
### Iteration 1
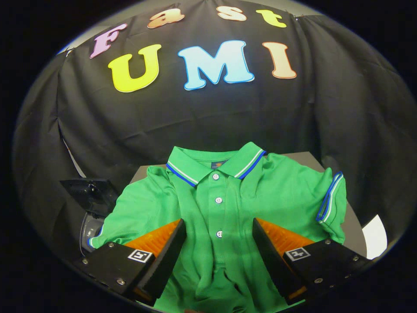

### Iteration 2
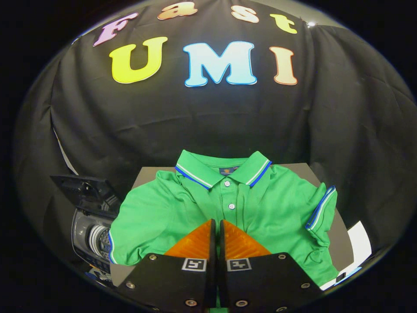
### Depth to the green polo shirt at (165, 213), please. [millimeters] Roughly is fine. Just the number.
193

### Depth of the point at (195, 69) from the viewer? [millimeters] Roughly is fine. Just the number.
580

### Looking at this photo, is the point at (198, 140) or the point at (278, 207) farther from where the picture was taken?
point at (198, 140)

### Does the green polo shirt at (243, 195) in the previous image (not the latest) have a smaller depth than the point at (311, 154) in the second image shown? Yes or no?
yes

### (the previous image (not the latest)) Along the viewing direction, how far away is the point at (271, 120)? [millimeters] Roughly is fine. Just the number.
730

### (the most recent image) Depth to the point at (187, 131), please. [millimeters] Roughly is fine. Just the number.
760

